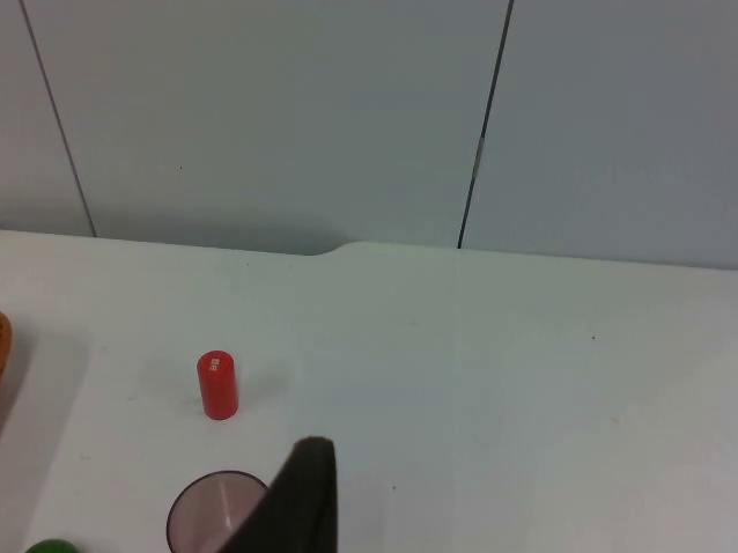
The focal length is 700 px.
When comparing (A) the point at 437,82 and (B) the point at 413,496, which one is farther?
(A) the point at 437,82

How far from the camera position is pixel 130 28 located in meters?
0.606

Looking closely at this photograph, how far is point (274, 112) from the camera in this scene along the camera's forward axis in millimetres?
659

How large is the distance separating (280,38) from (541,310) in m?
0.363

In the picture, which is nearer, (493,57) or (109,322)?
(493,57)

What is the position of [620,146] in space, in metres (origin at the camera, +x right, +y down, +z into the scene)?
(0.234, -0.121, 0.665)

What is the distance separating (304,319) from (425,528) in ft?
0.775

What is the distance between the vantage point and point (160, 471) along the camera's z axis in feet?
1.866

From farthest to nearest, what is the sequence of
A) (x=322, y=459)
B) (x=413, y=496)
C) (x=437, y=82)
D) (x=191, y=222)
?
(x=191, y=222)
(x=437, y=82)
(x=413, y=496)
(x=322, y=459)

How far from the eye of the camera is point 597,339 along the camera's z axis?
69.6 cm

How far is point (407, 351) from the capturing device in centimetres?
67.1

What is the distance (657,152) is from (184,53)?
43.8 cm

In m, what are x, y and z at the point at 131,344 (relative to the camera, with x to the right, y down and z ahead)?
(-0.221, 0.063, 0.657)

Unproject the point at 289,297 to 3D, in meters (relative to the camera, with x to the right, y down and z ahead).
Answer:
(-0.080, 0.022, 0.711)

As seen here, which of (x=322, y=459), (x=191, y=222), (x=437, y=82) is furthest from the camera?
(x=191, y=222)

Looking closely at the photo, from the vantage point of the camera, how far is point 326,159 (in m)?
0.695

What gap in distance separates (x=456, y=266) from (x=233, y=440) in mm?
304

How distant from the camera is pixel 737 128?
644 millimetres

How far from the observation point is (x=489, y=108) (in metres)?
0.642

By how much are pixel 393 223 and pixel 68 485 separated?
1.304ft

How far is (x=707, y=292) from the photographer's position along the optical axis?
75.3 cm

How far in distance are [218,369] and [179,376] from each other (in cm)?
9.0

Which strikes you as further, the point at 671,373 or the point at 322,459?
the point at 671,373
